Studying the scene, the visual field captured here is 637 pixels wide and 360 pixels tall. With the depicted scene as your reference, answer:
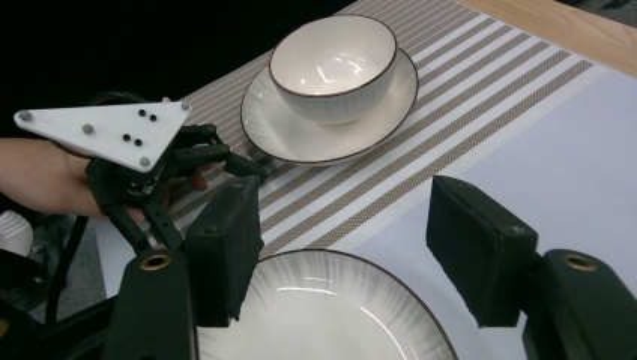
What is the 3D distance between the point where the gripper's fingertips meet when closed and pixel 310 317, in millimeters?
148

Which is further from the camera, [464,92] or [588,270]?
[464,92]

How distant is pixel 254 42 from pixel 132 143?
32.4 centimetres

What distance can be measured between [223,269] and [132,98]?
0.21m

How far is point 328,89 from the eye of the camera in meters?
0.33

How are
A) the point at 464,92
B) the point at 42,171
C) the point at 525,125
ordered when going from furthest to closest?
the point at 464,92 → the point at 525,125 → the point at 42,171

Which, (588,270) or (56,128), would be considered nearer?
(588,270)

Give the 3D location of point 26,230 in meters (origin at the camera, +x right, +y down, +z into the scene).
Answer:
(-1.150, 0.200, 1.280)

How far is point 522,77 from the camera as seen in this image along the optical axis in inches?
12.52

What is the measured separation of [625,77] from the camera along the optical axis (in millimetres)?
292

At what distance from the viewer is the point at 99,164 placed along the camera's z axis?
23.2cm

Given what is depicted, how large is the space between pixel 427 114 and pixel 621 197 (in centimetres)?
16.1

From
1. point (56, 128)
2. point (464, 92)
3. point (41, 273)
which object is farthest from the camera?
point (41, 273)

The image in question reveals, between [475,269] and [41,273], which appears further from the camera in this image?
[41,273]

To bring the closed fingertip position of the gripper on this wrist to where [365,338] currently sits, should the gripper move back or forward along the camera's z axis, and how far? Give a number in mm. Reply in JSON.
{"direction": "forward", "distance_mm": 99}

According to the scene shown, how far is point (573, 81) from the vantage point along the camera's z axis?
301mm

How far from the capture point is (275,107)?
1.184 ft

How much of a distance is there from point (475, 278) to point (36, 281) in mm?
1499

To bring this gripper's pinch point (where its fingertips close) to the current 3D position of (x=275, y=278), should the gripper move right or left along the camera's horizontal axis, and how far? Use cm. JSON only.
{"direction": "left", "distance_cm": 3.9}

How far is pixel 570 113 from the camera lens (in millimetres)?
284

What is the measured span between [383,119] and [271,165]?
12.1 centimetres

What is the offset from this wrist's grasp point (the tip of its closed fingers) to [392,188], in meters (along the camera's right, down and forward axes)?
(0.057, 0.001, 0.172)

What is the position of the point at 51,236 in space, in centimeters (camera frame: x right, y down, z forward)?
(-102.3, 21.8, 124.8)

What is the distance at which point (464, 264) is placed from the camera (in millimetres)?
81

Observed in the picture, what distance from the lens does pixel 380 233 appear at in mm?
264

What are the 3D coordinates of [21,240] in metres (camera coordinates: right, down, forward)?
(-1.151, 0.238, 1.263)

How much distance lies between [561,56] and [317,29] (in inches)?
9.57
